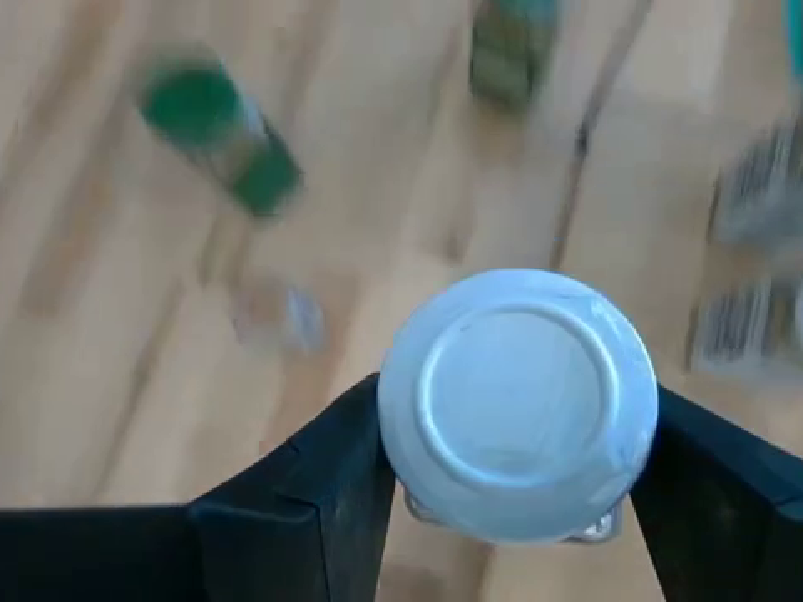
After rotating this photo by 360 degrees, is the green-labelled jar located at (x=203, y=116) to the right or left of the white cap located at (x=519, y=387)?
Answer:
left
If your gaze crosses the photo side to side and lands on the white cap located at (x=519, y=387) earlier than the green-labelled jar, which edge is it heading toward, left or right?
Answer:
left
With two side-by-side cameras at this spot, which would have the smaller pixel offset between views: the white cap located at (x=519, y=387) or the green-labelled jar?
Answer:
the green-labelled jar
